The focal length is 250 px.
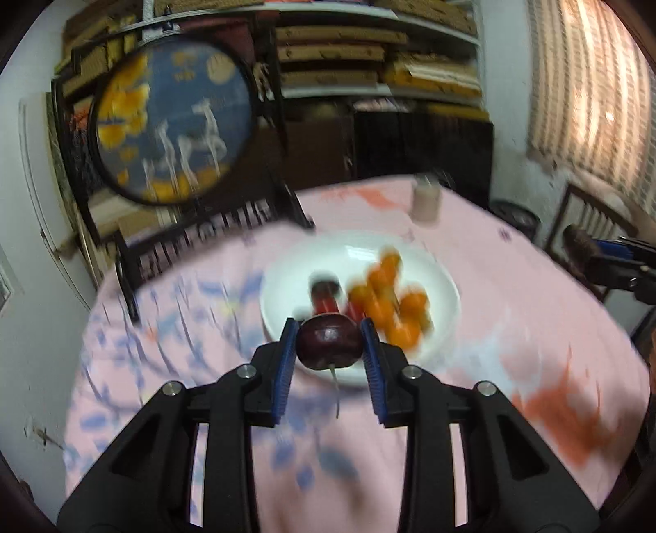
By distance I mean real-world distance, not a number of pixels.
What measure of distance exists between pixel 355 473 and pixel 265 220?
1.562ft

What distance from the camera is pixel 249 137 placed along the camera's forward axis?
1.352 ft

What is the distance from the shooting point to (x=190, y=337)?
29.5cm

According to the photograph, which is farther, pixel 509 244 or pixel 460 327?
pixel 509 244

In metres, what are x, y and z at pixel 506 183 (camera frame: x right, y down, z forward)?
(1.188, -0.510, 1.318)

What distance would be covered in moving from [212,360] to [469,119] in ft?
5.206

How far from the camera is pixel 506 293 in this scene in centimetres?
32.7

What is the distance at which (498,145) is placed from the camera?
1.253 meters

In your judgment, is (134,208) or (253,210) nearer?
(253,210)

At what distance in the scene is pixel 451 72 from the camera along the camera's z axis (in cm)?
103.5

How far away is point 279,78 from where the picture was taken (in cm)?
37.3

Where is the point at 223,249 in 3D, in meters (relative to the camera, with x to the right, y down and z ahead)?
(-0.204, -0.022, 0.464)

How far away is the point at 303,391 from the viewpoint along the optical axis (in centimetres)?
23.9

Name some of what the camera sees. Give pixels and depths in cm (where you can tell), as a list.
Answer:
- chair [591, 230]
- white plate [445, 287]: 32.1 cm
- pink cloth [513, 349]: 24.9 cm
- dark red cherry [330, 347]: 10.7 cm
- small jar [427, 201]: 47.7 cm

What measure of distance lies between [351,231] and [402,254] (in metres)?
0.137

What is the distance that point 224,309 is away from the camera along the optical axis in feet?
1.105

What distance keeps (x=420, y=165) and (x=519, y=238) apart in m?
0.905

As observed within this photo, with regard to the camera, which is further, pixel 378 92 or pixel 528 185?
pixel 528 185
